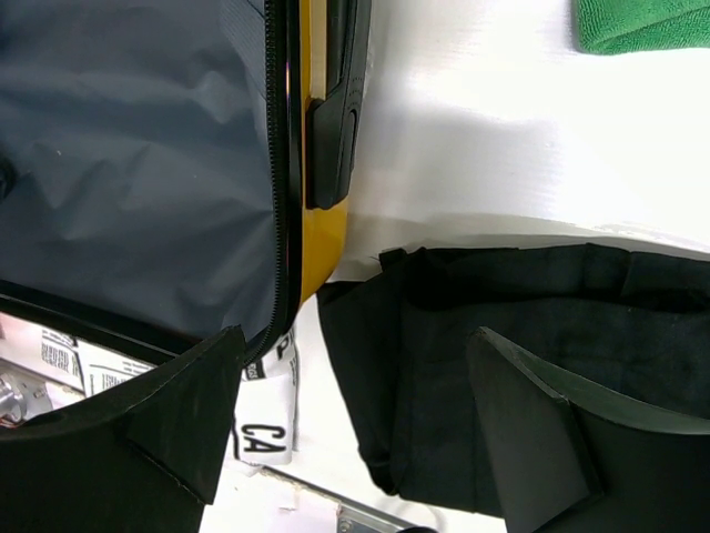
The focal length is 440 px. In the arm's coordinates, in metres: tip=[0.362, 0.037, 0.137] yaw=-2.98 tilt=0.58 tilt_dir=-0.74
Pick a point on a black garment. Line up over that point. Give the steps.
Black garment: pixel (533, 322)
Going straight down, the gripper lands at: (446, 215)
Offset right in the image ≈ 0.061 m
Offset up in the image ≈ -0.049 m
Image right, in the arm's axes = (cos(yaw), sin(yaw)) = (cos(-2.98), sin(-2.98)) = (-0.987, -0.161)
Image up, in the arm's axes = (-sin(yaw), cos(yaw)) = (0.161, -0.987)
Move = offset right × image right + offset up × image up = 0.061 × (-0.987, -0.161) + (-0.049) × (0.161, -0.987) = (-0.068, 0.039) m
New position = tip + move = (0.362, 0.037) + (-0.068, 0.039) = (0.294, 0.076) m
Length of the move = √((-0.068)² + 0.039²) = 0.078 m
Already lined up (within 0.02 m)? 0.078 ≥ 0.02, so no
